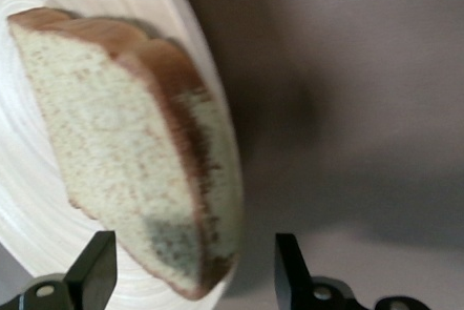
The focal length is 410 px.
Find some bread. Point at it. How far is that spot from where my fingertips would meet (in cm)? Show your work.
Where the fingertips would meet: at (197, 251), depth ≈ 16.4 cm
Bread: at (141, 138), depth ≈ 13.8 cm
Ahead = object depth - fingertip depth = 13.8 - 16.4 = -2.6 cm
Right of the fingertips ≈ -1.7 cm
Down from the fingertips ≈ -4.8 cm
Total distance = √(ahead² + right² + down²) = √((-2.6)² + (-1.7)² + (-4.8)²) = 5.7 cm
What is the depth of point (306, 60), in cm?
15.0
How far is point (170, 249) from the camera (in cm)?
15.3
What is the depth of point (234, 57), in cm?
16.8
